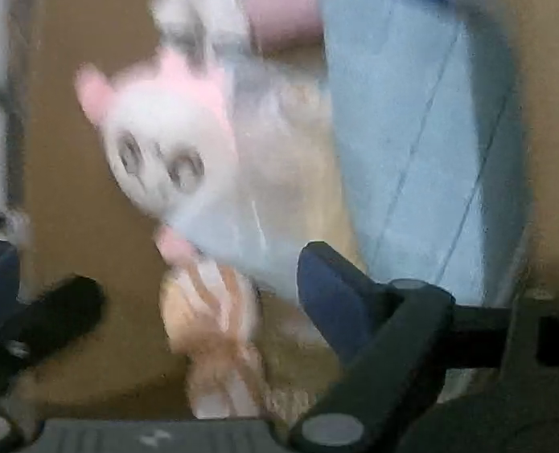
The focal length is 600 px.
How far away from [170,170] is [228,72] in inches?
2.42

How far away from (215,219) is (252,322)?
0.233 feet

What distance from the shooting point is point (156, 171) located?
30.1 cm

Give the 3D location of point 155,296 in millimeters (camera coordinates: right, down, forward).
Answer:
(-79, 47, 386)

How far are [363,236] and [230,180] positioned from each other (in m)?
0.081

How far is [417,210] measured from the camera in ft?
0.732

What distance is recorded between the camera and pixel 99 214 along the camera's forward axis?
14.15 inches

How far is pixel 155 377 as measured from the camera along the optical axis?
0.381 metres

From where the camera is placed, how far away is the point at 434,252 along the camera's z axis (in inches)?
8.76

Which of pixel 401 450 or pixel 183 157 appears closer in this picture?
pixel 401 450

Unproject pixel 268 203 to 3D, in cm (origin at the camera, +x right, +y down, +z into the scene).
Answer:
(-0.5, -1.0, 27.5)

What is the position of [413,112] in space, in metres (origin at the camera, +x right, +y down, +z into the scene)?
(0.051, -0.041, 0.218)

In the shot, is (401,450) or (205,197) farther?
(205,197)

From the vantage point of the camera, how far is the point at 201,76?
0.314 metres

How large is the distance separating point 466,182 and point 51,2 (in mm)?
269

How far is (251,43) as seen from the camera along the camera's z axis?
0.309 metres

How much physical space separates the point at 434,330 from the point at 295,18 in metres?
0.225

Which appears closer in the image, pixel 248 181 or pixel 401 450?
pixel 401 450

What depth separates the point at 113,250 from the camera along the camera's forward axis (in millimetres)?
366

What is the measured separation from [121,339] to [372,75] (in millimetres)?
234

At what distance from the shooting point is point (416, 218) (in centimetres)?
22.3
